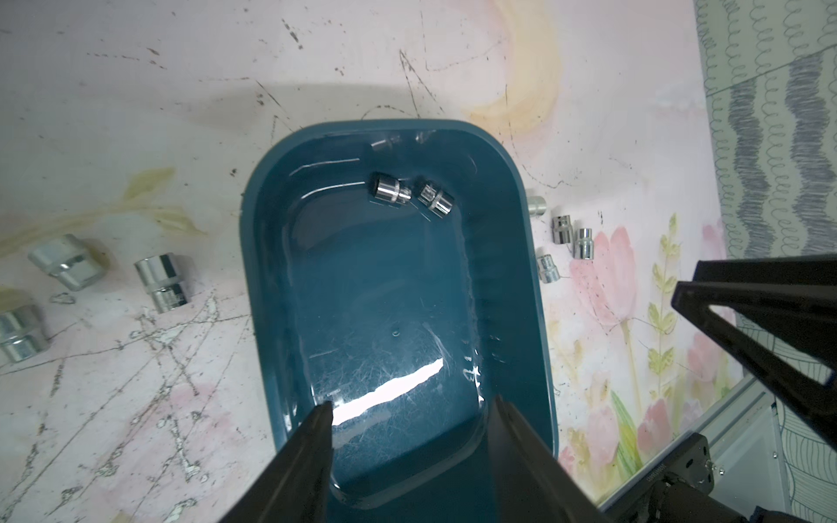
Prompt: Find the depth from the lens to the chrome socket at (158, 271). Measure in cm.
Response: 16.0 centimetres

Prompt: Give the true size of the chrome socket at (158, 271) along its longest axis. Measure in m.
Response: 0.029 metres

